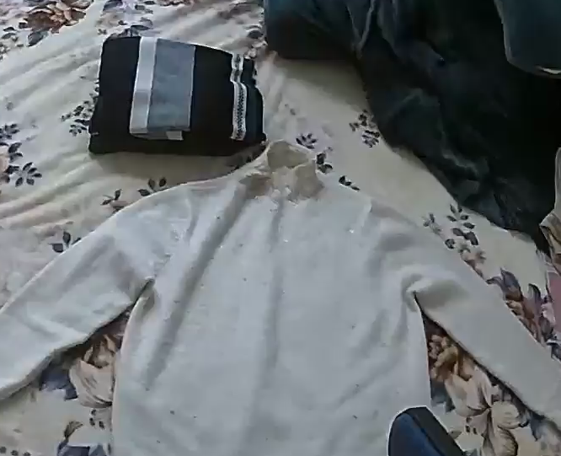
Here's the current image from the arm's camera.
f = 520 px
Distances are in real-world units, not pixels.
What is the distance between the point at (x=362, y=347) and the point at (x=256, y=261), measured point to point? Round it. Approximately 8 inches
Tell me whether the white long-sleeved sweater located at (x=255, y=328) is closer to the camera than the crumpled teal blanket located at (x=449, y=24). Yes
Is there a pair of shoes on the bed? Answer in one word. No
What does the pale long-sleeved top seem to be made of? It seems to be made of a soft knitted fabric.
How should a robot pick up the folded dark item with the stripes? Grip through all its layers or support it from underneath so that it stays folded.
